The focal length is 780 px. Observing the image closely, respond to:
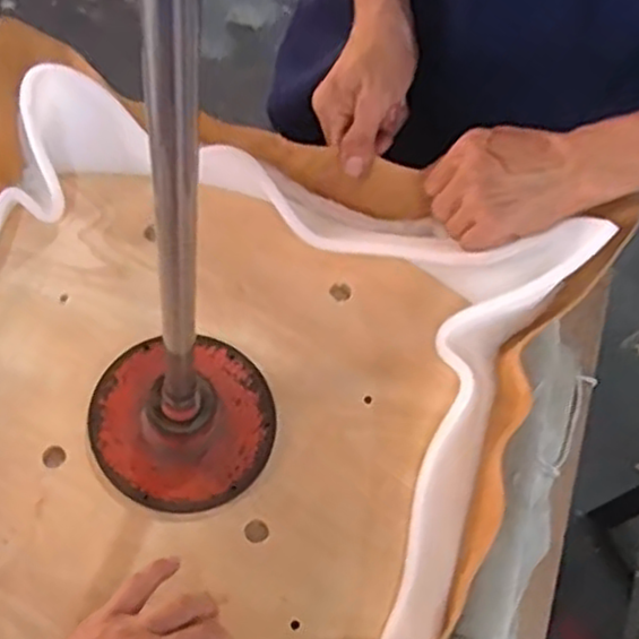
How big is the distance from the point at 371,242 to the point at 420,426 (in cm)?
15.4

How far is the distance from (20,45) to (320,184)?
0.28 m

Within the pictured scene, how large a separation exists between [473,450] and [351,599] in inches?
6.04

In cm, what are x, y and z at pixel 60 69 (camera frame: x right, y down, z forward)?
(-21.8, -20.4, 65.6)

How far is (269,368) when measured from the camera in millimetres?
640

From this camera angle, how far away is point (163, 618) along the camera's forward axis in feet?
1.50

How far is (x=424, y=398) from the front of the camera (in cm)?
65.1

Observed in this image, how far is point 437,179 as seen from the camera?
66.2 centimetres

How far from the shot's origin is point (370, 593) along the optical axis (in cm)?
57.4

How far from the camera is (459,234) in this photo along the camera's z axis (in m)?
0.66

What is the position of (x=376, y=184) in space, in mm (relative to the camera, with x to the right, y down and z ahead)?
(41, -107, 690)

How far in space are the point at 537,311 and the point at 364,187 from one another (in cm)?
17.3

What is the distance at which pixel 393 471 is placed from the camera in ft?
2.03

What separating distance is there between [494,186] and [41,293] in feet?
1.21

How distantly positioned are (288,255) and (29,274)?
22.5 cm

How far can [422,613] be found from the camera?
0.56 meters

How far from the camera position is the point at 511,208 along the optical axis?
62.5 cm

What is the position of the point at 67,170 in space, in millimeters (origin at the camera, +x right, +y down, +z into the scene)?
(-230, -133, 703)
